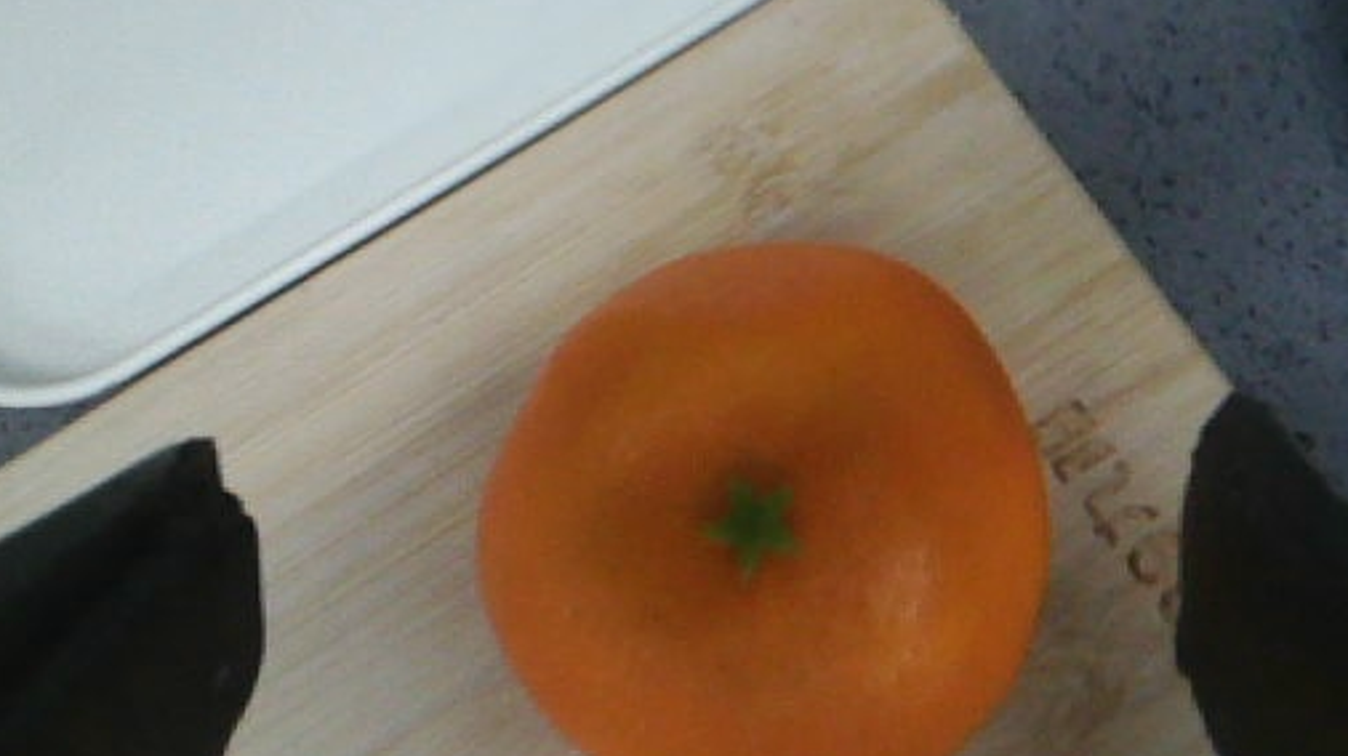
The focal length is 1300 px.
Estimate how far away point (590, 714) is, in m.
0.154
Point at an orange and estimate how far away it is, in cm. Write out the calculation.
Location: (765, 504)
Edge pixels: (525, 402), (1023, 651)
Size in the image = √((1023 − 525)² + (651 − 402)²) = 557 px
True size ≈ 7.0 cm
Depth = focal length × true size / size in the image = 1300 × 7.0 / 557 = 16.3 cm
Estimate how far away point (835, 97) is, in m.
0.224
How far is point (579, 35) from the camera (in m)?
0.246
